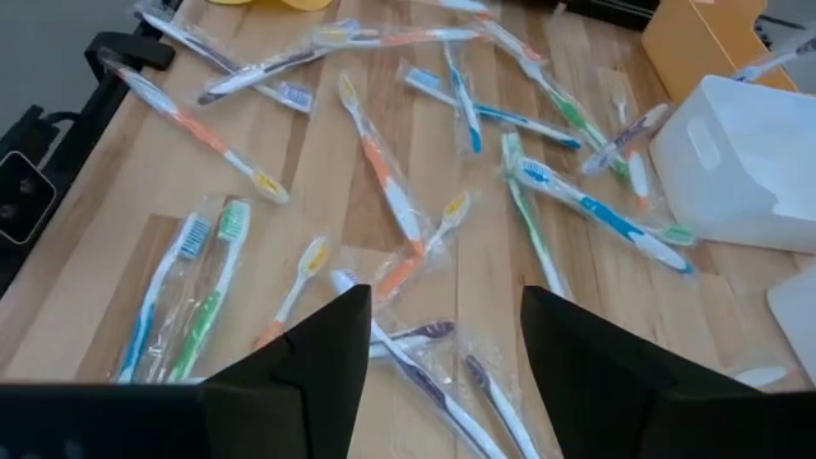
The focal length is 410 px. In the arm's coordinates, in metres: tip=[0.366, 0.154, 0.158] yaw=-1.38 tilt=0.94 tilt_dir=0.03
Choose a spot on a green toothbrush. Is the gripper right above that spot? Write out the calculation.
Green toothbrush: at (233, 228)
Where the gripper would land: (367, 408)
Offset right in the image ≈ -0.098 m
Offset up in the image ≈ 0.106 m
Image right, in the arm's axes = (cos(yaw), sin(yaw)) = (cos(-1.38), sin(-1.38)) = (0.190, -0.982)
Image up, in the arm's axes = (-sin(yaw), cos(yaw)) = (0.982, 0.190)
Move = offset right * image right + offset up * image up = -0.098 * (0.190, -0.982) + 0.106 * (0.982, 0.190) = (0.085, 0.116) m
Target = tip + move = (0.366, 0.154) + (0.085, 0.116) = (0.451, 0.270) m
Length of the move = sqrt(0.085^2 + 0.116^2) = 0.144 m
Lined up (within 0.02 m)? 0.144 >= 0.02, so no
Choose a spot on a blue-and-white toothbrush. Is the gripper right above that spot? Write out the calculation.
Blue-and-white toothbrush: at (537, 176)
Where the gripper would land: (367, 408)
Offset right in the image ≈ 0.128 m
Offset up in the image ≈ 0.178 m
Image right, in the arm's axes = (cos(yaw), sin(yaw)) = (cos(-1.38), sin(-1.38)) = (0.190, -0.982)
Image up, in the arm's axes = (-sin(yaw), cos(yaw)) = (0.982, 0.190)
Move = offset right * image right + offset up * image up = 0.128 * (0.190, -0.982) + 0.178 * (0.982, 0.190) = (0.199, -0.092) m
Target = tip + move = (0.366, 0.154) + (0.199, -0.092) = (0.565, 0.062) m
Length of the move = sqrt(0.199^2 + (-0.092)^2) = 0.219 m
Lined up (within 0.02 m)? 0.219 >= 0.02, so no
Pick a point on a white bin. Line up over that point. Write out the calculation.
White bin: at (704, 166)
Where the gripper would land: (367, 408)
Offset right in the image ≈ 0.282 m
Offset up in the image ≈ 0.199 m
Image right, in the arm's axes = (cos(yaw), sin(yaw)) = (cos(-1.38), sin(-1.38)) = (0.190, -0.982)
Image up, in the arm's axes = (-sin(yaw), cos(yaw)) = (0.982, 0.190)
Move = offset right * image right + offset up * image up = 0.282 * (0.190, -0.982) + 0.199 * (0.982, 0.190) = (0.249, -0.239) m
Target = tip + move = (0.366, 0.154) + (0.249, -0.239) = (0.615, -0.085) m
Length of the move = sqrt(0.249^2 + (-0.239)^2) = 0.345 m
Lined up already (within 0.02 m)? 0.345 >= 0.02, so no
